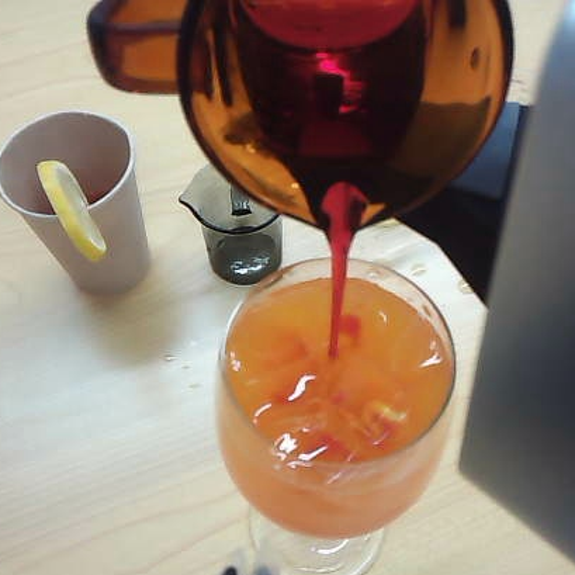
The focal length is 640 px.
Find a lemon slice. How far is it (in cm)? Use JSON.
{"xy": [70, 208], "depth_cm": 30.2}
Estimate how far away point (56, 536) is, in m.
0.343
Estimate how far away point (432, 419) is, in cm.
16.3
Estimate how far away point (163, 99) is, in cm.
50.0
